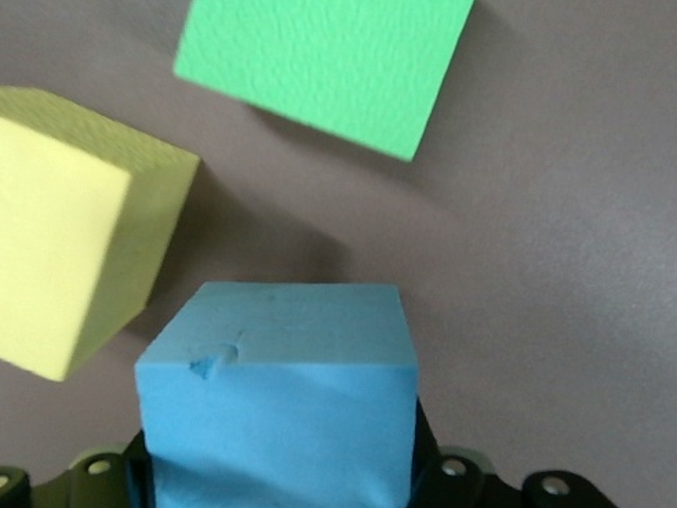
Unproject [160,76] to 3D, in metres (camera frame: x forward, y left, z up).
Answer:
(0.179, 0.061, 0.061)

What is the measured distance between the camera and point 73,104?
0.18 meters

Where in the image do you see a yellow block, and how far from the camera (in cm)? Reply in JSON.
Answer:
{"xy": [19, 220], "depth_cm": 13.3}

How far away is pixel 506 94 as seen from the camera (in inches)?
7.03

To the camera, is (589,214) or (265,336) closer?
(265,336)

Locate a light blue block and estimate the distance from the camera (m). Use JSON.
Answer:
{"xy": [273, 427], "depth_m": 0.114}

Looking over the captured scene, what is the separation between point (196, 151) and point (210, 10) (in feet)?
0.24

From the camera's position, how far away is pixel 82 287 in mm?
137

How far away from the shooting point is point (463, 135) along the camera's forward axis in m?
0.18

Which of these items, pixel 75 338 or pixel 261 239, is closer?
pixel 75 338

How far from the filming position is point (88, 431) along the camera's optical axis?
0.697 ft

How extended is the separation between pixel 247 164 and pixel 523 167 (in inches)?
3.76

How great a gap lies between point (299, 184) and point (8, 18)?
114 millimetres

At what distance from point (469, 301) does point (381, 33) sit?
10.9 centimetres

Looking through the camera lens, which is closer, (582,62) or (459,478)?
(459,478)

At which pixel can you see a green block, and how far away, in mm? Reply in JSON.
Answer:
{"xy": [342, 13], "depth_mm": 117}

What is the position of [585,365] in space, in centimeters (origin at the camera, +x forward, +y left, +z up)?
(20.1, -9.1, -4.1)

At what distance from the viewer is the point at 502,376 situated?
0.666 feet

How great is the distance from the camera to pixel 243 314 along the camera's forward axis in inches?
5.66

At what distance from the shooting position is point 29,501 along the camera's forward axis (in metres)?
0.11
